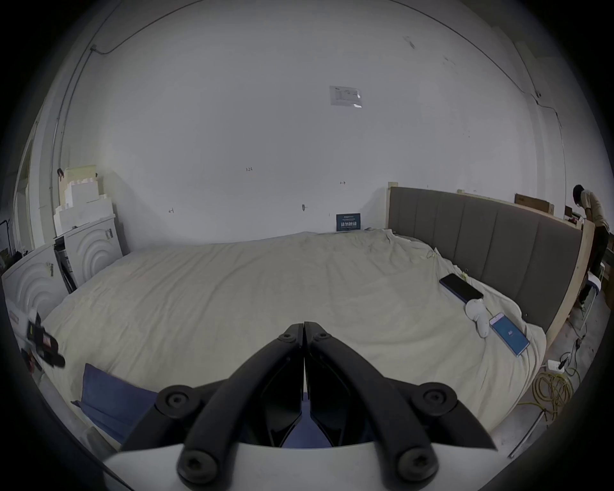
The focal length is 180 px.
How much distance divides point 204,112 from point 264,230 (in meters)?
0.960

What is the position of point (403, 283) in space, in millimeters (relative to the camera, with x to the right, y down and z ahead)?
(322, 124, 547)

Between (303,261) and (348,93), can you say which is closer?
(303,261)

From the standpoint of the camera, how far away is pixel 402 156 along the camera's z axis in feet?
3.665

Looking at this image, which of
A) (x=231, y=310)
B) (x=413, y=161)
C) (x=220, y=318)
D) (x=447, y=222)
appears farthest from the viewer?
(x=413, y=161)

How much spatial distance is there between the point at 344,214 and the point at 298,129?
2.144 feet

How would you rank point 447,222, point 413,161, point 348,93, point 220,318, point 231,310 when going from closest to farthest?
point 220,318 < point 231,310 < point 447,222 < point 348,93 < point 413,161

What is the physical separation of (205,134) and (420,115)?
1614 millimetres

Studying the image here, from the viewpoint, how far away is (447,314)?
0.381 meters

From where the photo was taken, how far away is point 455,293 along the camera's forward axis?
1.449ft

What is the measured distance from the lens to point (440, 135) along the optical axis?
1.065m

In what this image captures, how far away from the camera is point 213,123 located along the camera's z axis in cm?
93.5

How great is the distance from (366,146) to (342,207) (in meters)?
0.465

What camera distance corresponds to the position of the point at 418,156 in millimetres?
1122

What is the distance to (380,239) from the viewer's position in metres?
0.952

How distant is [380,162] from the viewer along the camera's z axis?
1.126m

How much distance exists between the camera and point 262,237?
122.1cm

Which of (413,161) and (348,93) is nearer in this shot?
(348,93)

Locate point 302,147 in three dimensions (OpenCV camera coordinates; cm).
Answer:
(-2.9, -63.5, 105.9)

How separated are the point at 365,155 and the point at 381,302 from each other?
39.99 inches

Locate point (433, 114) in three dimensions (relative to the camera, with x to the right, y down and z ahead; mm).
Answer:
(1051, -1091, 1003)

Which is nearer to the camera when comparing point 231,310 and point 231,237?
point 231,310

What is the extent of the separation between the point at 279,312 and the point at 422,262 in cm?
58.8
